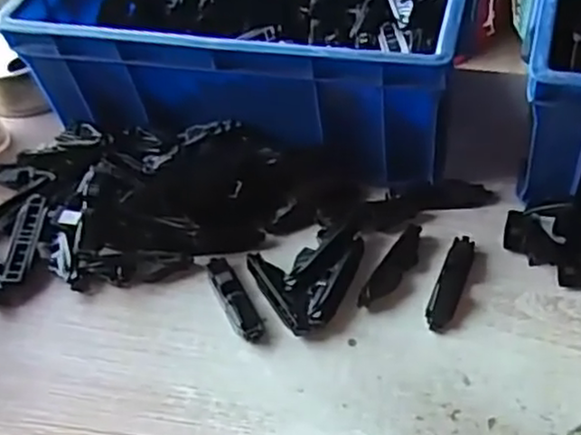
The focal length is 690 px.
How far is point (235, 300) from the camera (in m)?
0.490
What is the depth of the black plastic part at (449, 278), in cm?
49.8
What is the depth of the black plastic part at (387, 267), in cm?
50.2
